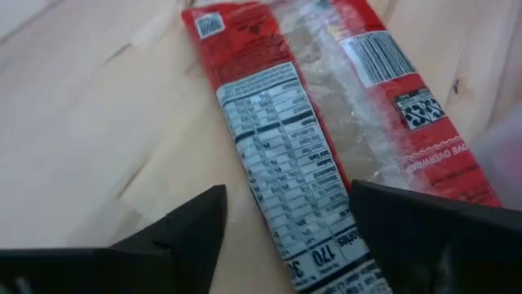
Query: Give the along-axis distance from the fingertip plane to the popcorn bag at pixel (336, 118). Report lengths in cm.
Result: 1.0 cm.
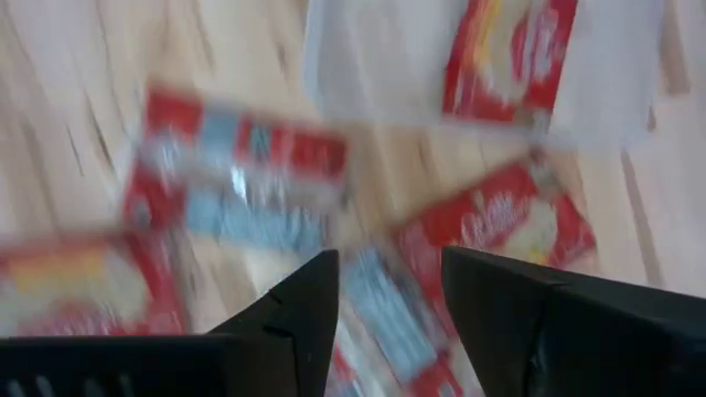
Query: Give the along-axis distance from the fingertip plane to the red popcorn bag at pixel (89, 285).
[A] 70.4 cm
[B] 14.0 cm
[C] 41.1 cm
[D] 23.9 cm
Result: B
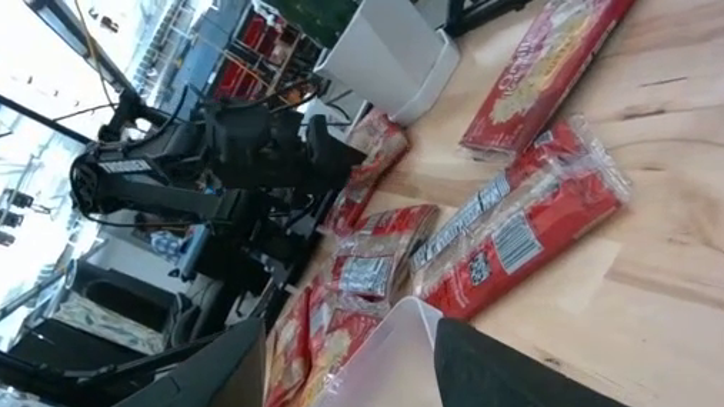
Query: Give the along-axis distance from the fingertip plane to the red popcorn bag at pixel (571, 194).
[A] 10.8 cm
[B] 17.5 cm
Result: B
